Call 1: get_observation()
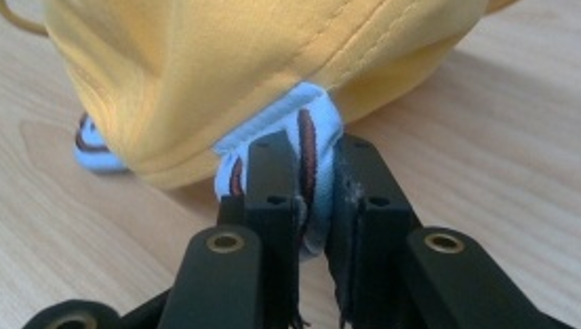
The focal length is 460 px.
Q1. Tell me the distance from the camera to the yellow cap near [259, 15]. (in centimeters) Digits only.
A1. 8.9

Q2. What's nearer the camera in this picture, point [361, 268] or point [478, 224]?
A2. point [361, 268]

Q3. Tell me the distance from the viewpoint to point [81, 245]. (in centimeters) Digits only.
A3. 17.9

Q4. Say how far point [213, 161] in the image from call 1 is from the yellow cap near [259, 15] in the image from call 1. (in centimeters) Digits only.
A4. 5.1

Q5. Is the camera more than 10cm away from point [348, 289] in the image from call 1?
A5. no

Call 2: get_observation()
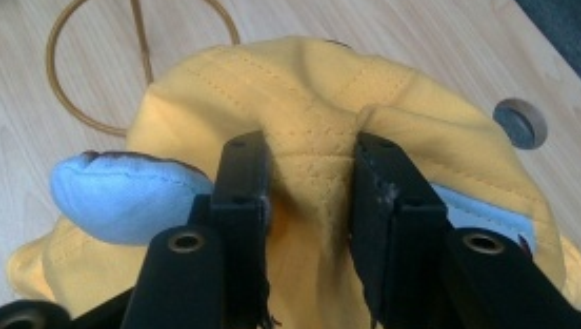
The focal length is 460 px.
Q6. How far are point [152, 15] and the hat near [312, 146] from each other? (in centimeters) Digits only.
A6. 34.0

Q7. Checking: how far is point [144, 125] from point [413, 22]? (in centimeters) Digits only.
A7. 35.9

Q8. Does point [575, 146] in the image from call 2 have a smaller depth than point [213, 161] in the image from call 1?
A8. no

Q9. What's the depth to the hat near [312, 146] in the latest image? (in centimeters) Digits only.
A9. 10.4

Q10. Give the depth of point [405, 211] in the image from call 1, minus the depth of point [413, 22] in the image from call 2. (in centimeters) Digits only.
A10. -35.7

